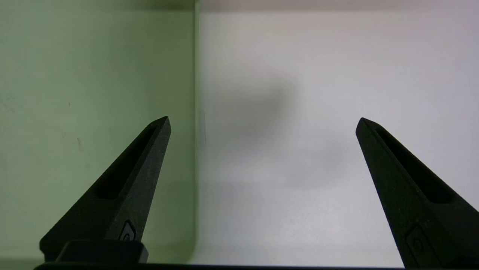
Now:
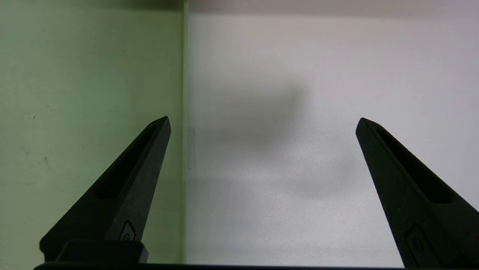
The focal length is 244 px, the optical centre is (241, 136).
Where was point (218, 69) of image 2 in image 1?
[224, 65]
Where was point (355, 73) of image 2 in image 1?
[350, 73]
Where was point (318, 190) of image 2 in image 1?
[313, 182]
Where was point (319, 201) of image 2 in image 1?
[314, 192]
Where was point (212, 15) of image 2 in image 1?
[220, 17]
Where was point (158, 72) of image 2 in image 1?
[169, 66]
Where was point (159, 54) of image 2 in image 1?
[171, 50]
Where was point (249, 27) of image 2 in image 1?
[254, 28]
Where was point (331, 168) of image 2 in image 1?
[326, 161]
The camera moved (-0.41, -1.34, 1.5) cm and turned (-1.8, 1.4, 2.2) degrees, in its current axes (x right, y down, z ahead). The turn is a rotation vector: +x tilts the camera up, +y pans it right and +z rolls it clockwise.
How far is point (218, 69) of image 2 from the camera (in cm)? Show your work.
Same point in image 1: (224, 65)
Lens distortion: small
Without the rotation = (224, 65) rotated by (1.8, -1.4, -2.2) degrees = (215, 57)
Shift in y = 57 − 69 = -12 px
Pixels from centre = 57 − 136 = -79 px
Depth = (focal length × move down − pixels from centre × move ahead) ÷ shift = (244 × (-1.34) − (-79) × 1.5) ÷ (-12) = (-326.96 − (-118.5)) ÷ (-12) = -208.46 ÷ (-12) = 17.4 cm
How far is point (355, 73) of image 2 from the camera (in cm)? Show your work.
Same point in image 1: (350, 73)
Lens distortion: small
Without the rotation = (350, 73) rotated by (1.8, -1.4, -2.2) degrees = (341, 61)
Shift in x = 341 − 355 = -14 px
Pixels from centre = 341 − 241 = 100 px
Depth = (focal length × move right − pixels from centre × move ahead) ÷ shift = (244 × (-0.41) − 100 × 1.5) ÷ (-14) = (-100.04 − 150) ÷ (-14) = -250.04 ÷ (-14) = 17.9 cm
